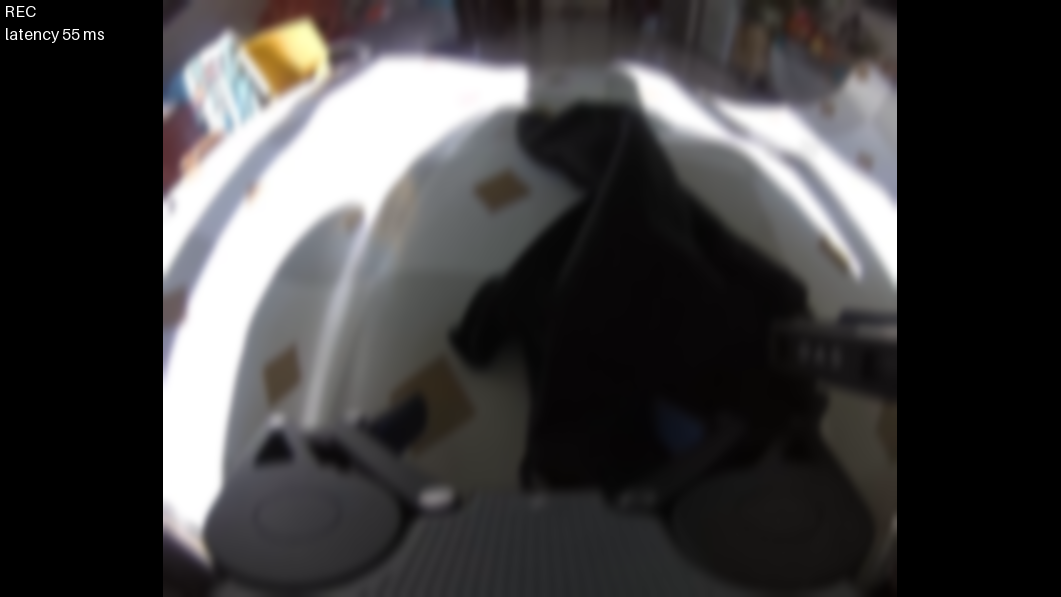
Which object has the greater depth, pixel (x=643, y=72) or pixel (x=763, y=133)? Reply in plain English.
It's pixel (x=643, y=72).
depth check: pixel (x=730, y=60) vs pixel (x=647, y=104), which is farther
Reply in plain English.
Probably pixel (x=730, y=60).
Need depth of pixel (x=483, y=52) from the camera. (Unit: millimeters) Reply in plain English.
Pixel (x=483, y=52) sits about 1585 mm away.
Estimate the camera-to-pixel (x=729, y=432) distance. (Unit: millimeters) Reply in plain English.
Maybe 81 mm.
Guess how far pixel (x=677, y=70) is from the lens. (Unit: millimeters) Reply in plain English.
Pixel (x=677, y=70) sits about 1610 mm away.
